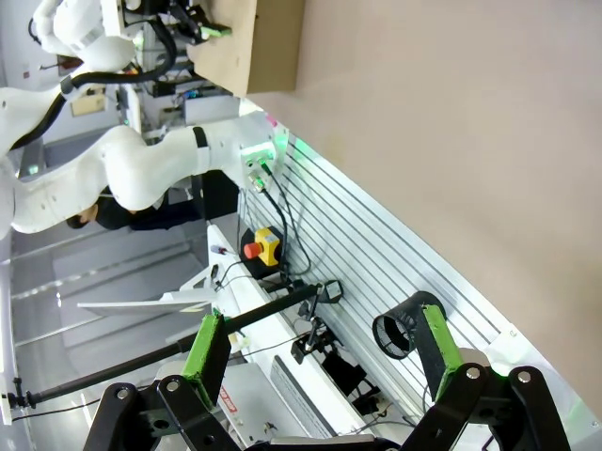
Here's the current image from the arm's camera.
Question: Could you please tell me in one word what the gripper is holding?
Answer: Nothing

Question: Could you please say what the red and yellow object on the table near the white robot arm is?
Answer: It is an emergency stop button.

Question: the depth at the spot at pixel x=40, y=287? Measure in cm. No need to be exact.
Answer: 296

Question: Distance of the red emergency button @ x=256, y=248 from the lens? Measure in cm. No need to be exact.
Answer: 91

Question: The spot at pixel x=371, y=28 from the red emergency button @ x=256, y=248, distance? Measure in cm. No need to be exact.
Answer: 67

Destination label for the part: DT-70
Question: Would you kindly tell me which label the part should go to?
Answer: Label DT-70

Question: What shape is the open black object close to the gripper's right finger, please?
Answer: Roughly cylindrical

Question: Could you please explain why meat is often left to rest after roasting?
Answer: Resting helps the meat hold on to its juices when it is sliced.

